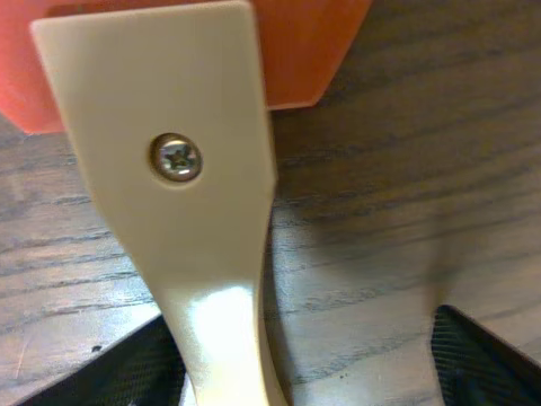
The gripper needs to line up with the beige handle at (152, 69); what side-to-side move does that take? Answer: 21 millimeters left, approximately.
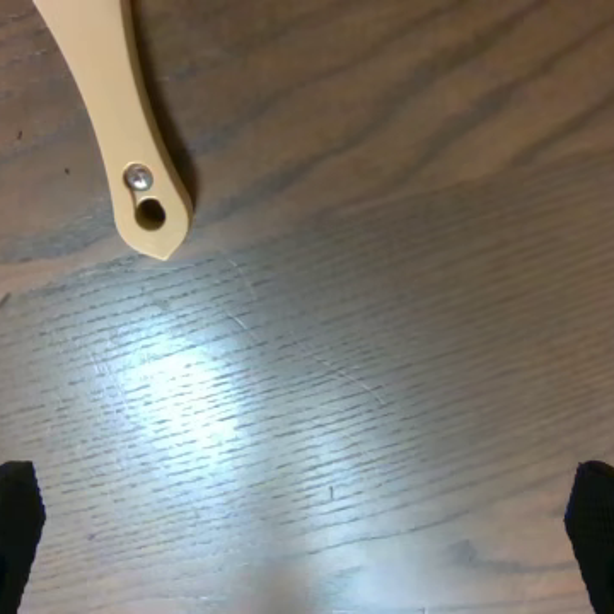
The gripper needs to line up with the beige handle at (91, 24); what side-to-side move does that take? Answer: 62 millimeters left, approximately.
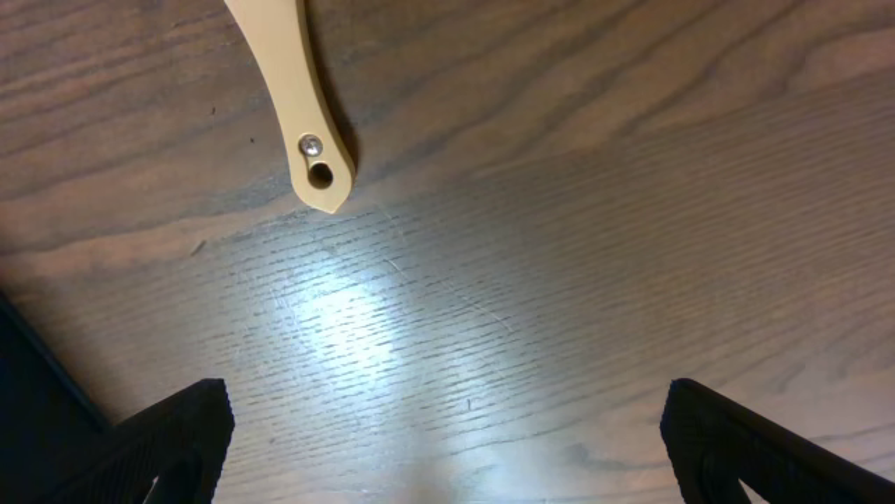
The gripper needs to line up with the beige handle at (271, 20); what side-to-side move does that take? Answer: 62 millimeters left, approximately.
